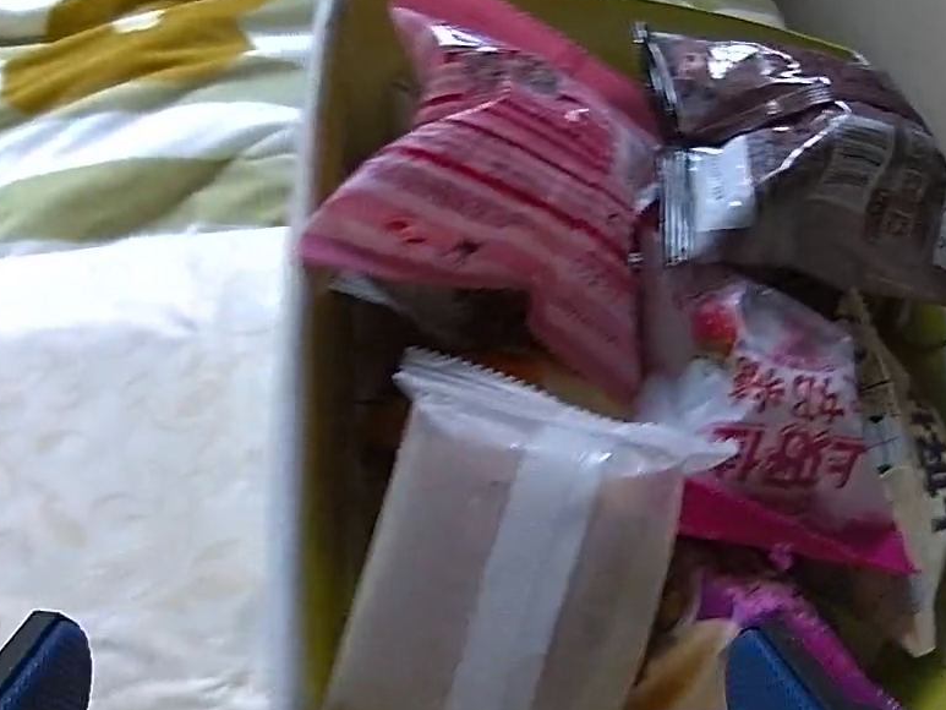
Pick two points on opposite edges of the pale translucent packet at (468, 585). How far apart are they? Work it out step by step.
Real span ≈ 6.6 cm
Edge pixels: (366, 561), (652, 631)
Span in pixels = sqrt((652 - 366)^2 + (631 - 561)^2) = 294 px
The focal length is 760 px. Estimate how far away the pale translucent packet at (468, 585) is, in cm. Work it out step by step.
Depth = focal length * real span / span in pixels = 760 * 6.6 / 294 = 17.1 cm
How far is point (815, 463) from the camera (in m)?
0.184
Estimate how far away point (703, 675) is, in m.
0.172
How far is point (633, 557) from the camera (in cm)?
15.4
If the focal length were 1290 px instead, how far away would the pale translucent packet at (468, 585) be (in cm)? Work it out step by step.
Depth = focal length * real span / span in pixels = 1290 * 6.6 / 294 = 29.0 cm
